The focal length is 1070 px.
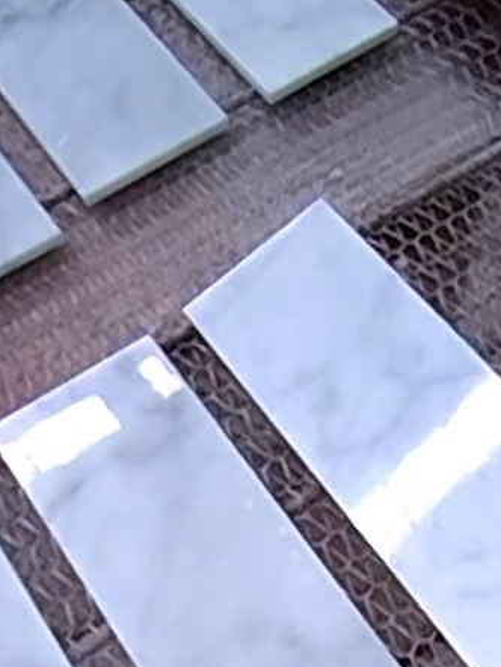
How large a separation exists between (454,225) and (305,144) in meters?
0.116

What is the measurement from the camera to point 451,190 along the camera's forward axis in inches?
27.19

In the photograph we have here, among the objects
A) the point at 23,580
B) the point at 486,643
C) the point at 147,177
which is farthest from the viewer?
the point at 147,177

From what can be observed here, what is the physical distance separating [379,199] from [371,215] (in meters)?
0.015

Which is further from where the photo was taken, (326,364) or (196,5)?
(196,5)

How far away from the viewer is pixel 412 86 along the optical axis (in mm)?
743

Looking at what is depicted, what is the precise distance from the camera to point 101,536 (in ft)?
1.822

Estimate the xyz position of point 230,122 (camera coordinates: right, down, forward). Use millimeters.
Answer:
(-13, -138, 722)

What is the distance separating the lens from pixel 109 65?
2.415 feet

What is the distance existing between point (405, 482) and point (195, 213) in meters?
0.246

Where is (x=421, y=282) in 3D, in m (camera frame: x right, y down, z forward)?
(0.104, -0.030, 0.645)

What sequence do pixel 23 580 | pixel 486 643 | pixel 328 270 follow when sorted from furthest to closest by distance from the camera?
pixel 328 270, pixel 23 580, pixel 486 643

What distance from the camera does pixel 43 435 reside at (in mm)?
599

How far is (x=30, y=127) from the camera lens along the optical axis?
0.729m

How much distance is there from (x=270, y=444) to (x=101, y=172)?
219 mm

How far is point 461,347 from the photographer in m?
0.555

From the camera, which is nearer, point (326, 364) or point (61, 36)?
point (326, 364)

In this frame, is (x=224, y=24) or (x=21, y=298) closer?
(x=21, y=298)

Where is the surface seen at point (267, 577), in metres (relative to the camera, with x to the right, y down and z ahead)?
(0.009, 0.123, 0.534)

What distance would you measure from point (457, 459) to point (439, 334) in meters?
0.073

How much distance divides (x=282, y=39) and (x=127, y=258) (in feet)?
0.657

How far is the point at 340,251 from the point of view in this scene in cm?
61.8

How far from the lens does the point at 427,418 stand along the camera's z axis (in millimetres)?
544
